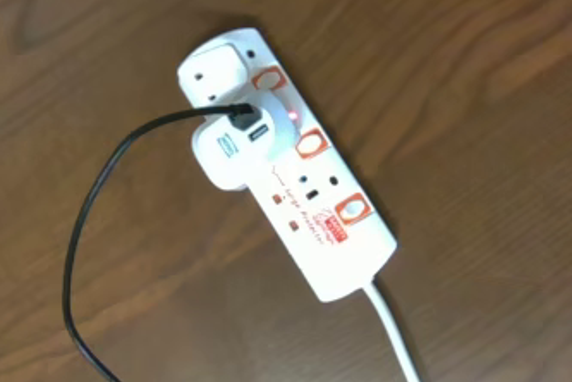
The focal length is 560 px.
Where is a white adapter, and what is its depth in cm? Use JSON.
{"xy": [265, 152], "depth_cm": 36.3}
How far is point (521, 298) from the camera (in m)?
0.37
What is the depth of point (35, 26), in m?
0.47
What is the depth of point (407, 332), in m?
0.40
